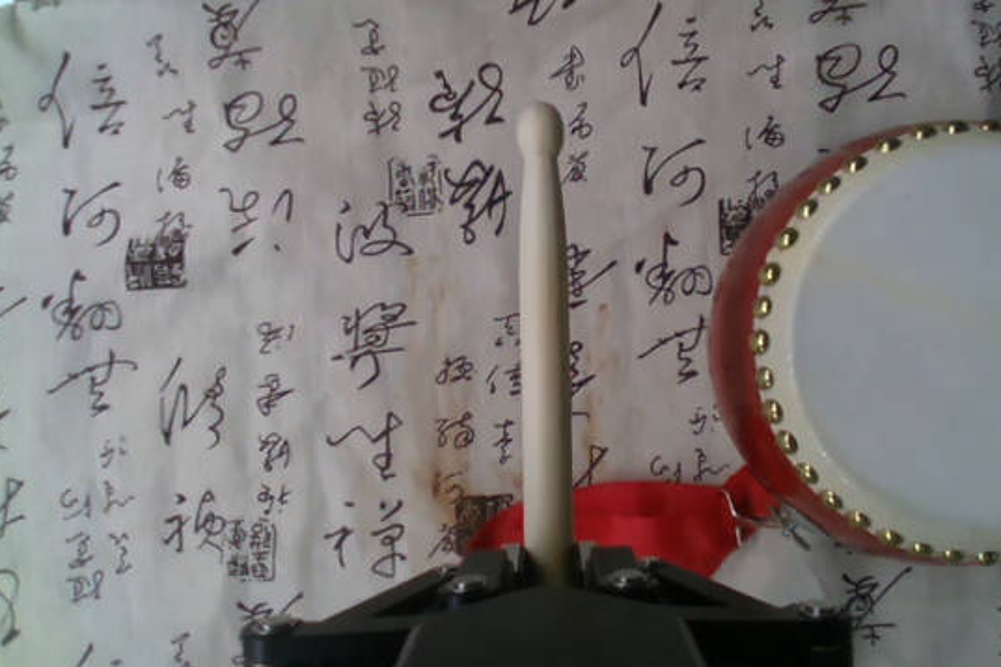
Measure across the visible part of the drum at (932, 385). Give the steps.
True size ≈ 16.5 cm
Edge pixels: (932, 123), (932, 563)
Size in the image = 563 - 123 = 440 px
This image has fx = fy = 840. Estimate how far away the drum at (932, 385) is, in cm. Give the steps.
Distance = focal length × true size / size in the image = 840 × 16.5 / 440 = 31.5 cm
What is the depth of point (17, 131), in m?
0.45
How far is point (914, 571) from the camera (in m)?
0.41
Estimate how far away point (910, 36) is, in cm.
41.8
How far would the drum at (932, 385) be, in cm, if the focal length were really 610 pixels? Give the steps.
Distance = focal length × true size / size in the image = 610 × 16.5 / 440 = 22.9 cm
